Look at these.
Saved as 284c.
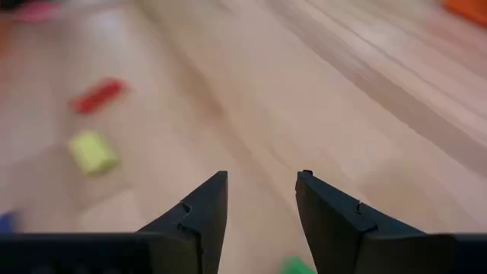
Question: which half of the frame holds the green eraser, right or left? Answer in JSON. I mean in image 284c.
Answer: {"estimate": "left"}

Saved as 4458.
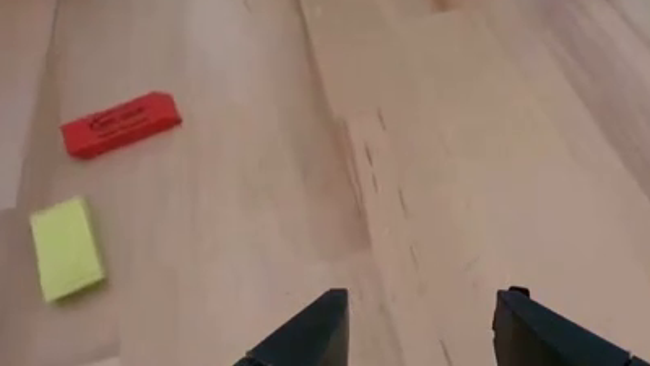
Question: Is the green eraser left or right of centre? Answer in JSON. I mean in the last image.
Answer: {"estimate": "left"}

